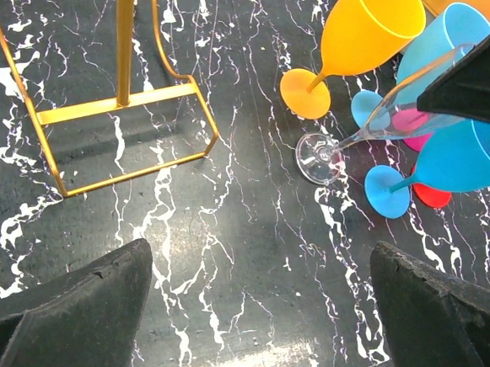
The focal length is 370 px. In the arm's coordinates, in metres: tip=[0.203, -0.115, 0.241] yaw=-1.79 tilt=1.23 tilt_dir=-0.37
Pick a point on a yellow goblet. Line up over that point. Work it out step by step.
Yellow goblet: pixel (373, 27)
Going straight down, the gripper lands at: (170, 292)
Offset right in the image ~ 0.134 m
Offset up in the image ~ 0.225 m
Image right, in the arm's axes = (cos(yaw), sin(yaw)) = (cos(-1.79), sin(-1.79)) = (-0.217, -0.976)
Image up, in the arm's axes = (-sin(yaw), cos(yaw)) = (0.976, -0.217)
Move = offset right * image right + offset up * image up = 0.134 * (-0.217, -0.976) + 0.225 * (0.976, -0.217) = (0.191, -0.180) m
Target = tip + move = (0.203, -0.115) + (0.191, -0.180) = (0.394, -0.295) m
Distance to move = sqrt(0.191**2 + (-0.180)**2) = 0.262 m
Lined up before the move (within 0.02 m)? 0.262 >= 0.02, so no
